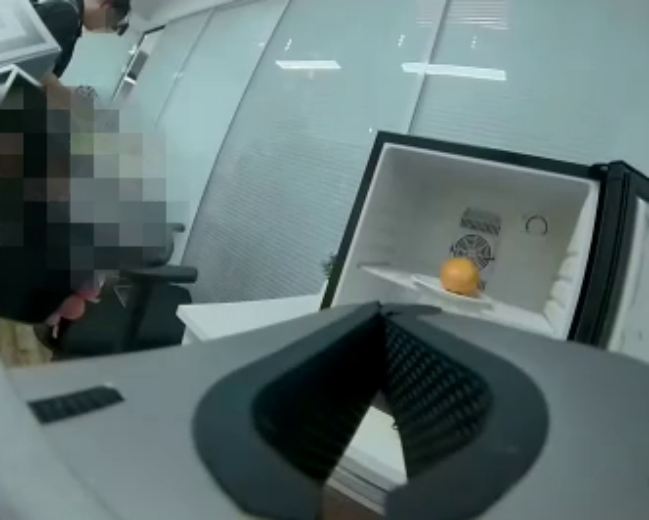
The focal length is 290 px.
Q: Point column 141, row 264 — depth?
A: around 150 millimeters
Q: Point column 601, row 321 — depth?
A: around 284 millimeters
Q: Point column 329, row 239 — depth?
A: around 1160 millimeters
